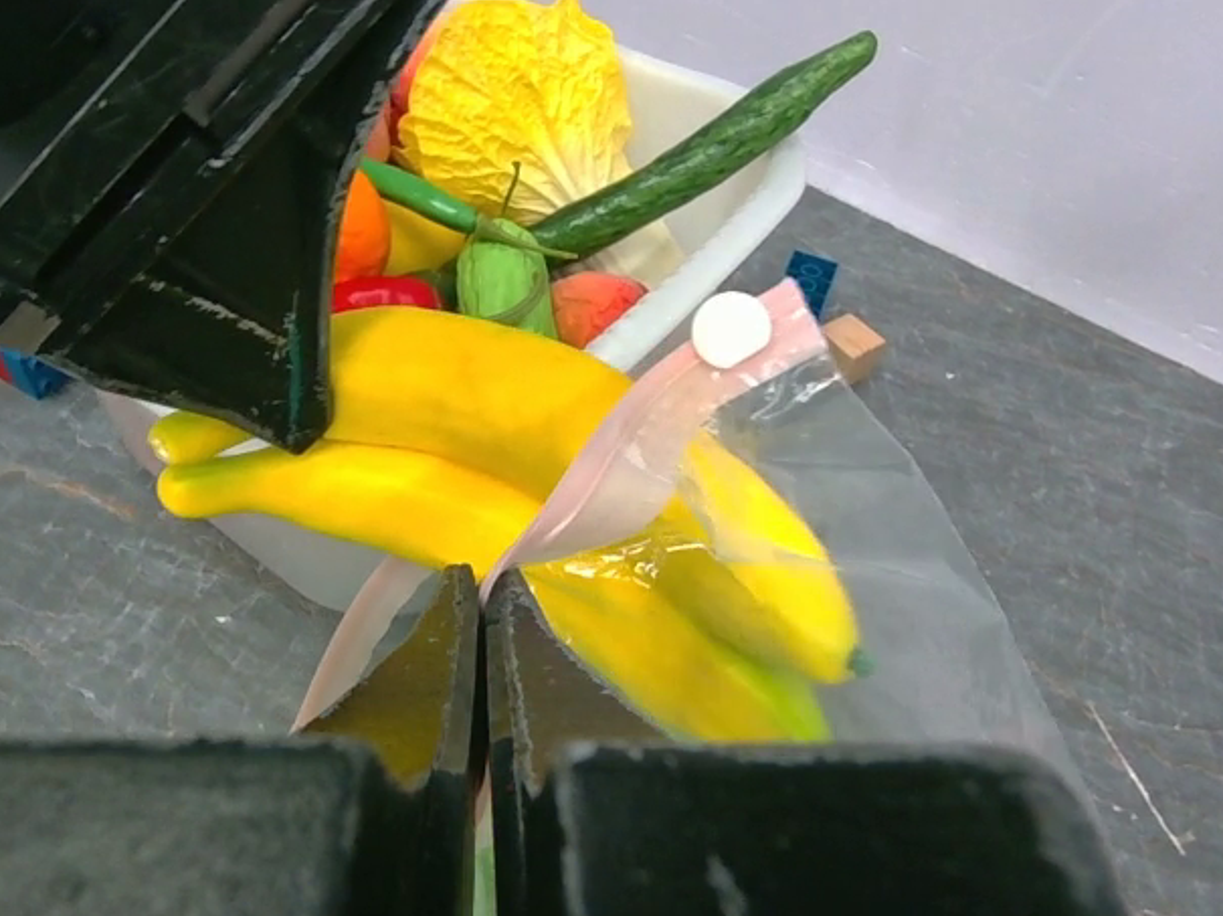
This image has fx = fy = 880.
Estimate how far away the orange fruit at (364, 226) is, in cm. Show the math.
Actual size ≈ 4.2 cm
Endpoints: (359, 276), (370, 182)
Apparent size = √((370 - 359)² + (276 - 182)²) = 95 px
Distance = focal length · actual size / apparent size = 880 · 4.2 / 95 = 38.9 cm
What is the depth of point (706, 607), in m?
0.17
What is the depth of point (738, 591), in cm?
16.4
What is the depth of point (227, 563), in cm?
43.1
